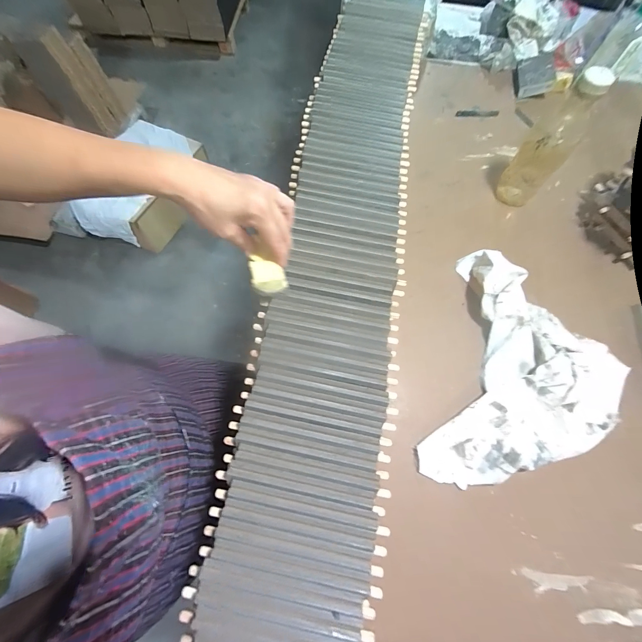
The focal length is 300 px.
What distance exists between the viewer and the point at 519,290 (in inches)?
18.18

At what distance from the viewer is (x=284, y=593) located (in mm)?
280

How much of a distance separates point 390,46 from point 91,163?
59.3cm

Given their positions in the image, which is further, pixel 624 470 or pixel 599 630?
pixel 624 470

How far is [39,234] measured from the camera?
148.2 centimetres

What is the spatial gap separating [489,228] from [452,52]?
556mm

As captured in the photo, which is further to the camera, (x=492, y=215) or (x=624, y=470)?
(x=492, y=215)

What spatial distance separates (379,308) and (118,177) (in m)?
0.305

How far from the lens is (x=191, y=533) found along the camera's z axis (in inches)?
14.27

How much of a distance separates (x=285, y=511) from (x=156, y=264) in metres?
1.655

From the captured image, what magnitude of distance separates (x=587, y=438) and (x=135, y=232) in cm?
171.8

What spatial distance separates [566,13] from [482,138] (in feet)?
1.725

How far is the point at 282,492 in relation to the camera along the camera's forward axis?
312 mm

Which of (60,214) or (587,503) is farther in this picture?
(60,214)

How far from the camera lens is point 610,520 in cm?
40.9

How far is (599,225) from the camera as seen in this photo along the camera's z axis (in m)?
0.546

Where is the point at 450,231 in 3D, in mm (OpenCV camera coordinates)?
(241, -167, 566)

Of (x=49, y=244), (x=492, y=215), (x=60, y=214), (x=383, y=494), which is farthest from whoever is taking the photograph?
(x=49, y=244)

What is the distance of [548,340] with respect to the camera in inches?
17.46

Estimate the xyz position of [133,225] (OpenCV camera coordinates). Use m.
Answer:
(-0.859, -0.438, 1.386)

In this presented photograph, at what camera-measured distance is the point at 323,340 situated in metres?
0.371

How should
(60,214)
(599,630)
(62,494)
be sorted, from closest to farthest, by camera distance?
(62,494) → (599,630) → (60,214)

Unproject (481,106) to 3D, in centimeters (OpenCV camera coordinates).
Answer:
(36.4, -48.6, 68.7)
